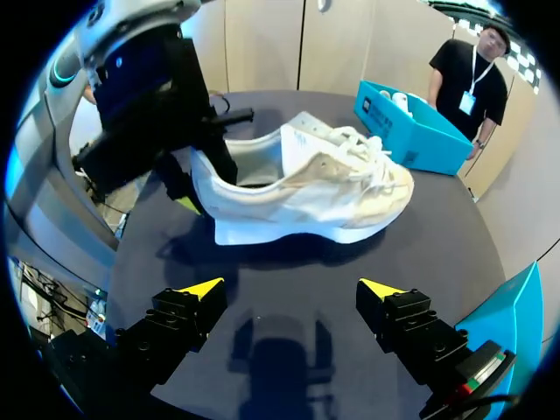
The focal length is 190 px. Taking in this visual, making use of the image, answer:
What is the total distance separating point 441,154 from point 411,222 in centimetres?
26.6

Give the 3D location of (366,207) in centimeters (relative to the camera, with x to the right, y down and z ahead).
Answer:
(8.2, -0.8, 19.3)

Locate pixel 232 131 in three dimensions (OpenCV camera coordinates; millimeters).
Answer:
(-174, -242, 477)

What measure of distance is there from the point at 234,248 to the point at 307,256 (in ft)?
0.370

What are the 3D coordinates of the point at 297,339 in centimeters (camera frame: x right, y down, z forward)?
(0.6, 16.3, 20.1)

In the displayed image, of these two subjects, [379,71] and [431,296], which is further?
[379,71]

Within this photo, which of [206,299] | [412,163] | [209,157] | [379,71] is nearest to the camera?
[206,299]

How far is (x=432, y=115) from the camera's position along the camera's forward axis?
1.590ft

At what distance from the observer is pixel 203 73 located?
1336mm

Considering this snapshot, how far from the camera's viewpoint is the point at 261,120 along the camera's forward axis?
20.50 inches

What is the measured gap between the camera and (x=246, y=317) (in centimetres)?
21.5

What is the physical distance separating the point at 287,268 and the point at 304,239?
0.055 m

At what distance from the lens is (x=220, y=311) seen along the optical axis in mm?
96

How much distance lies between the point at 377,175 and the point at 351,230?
0.233 ft

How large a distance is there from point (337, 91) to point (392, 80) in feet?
2.025

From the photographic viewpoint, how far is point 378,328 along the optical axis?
0.242 ft

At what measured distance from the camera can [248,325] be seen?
20.9 centimetres

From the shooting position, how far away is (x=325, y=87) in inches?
54.16

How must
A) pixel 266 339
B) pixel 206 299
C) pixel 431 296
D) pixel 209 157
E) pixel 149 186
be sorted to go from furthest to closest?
pixel 149 186, pixel 431 296, pixel 266 339, pixel 209 157, pixel 206 299

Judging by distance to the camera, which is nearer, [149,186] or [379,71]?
[149,186]

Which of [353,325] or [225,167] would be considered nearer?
[225,167]

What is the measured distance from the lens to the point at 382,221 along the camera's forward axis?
0.684 ft

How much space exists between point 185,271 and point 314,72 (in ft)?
5.593
